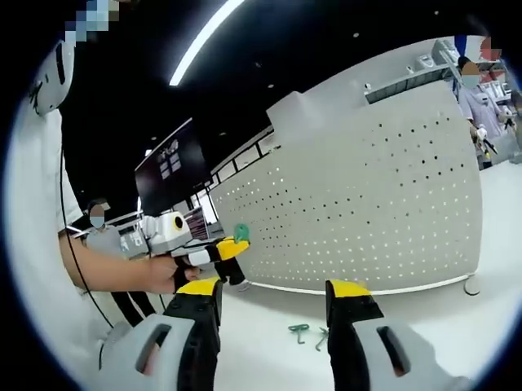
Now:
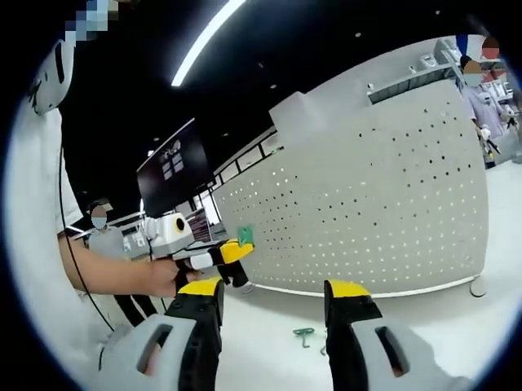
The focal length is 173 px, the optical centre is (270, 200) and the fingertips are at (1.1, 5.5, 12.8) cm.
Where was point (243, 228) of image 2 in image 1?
[239, 227]
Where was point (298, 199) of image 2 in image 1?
[294, 198]
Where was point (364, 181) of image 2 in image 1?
[358, 180]
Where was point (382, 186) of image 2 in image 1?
[375, 186]
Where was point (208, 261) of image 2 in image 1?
[205, 257]
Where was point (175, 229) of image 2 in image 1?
[174, 227]
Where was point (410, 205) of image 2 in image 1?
[403, 204]
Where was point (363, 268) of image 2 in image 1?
[357, 266]
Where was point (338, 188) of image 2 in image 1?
[331, 187]
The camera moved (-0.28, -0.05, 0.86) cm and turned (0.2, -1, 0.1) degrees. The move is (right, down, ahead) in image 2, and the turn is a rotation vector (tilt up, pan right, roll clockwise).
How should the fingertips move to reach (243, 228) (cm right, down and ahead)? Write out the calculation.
In image 1: (239, 227)
Lens distortion: small
With the camera's turn undone = (239, 227) rotated by (-0.2, 1, -0.1) degrees = (242, 228)
Disparity in x = 242 − 243 = -1 px, too small to triangulate
Depth by eye ≈ 25.9 cm
Right of the camera ≈ -4.2 cm
Down from the camera ≈ 4.3 cm
Offset = (right, down, depth) − fingertips = (-4.2, 4.3, 25.9) − (1.1, 5.5, 12.8) = (-5.3, -1.2, 13.1) cm
Between the fingers? no
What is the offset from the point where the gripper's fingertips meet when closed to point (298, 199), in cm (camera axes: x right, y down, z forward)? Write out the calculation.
In image 1: (294, 198)
Lens distortion: small
With the camera's turn undone = (294, 198) rotated by (-0.2, 1, -0.1) degrees = (297, 199)
Disparity in x = 297 − 298 = -1 px, too small to triangulate
Depth by eye ≈ 36.3 cm
Right of the camera ≈ 6.1 cm
Down from the camera ≈ -0.3 cm
Offset = (right, down, depth) − fingertips = (6.1, -0.3, 36.3) − (1.1, 5.5, 12.8) = (5.0, -5.8, 23.5) cm
Between the fingers? no
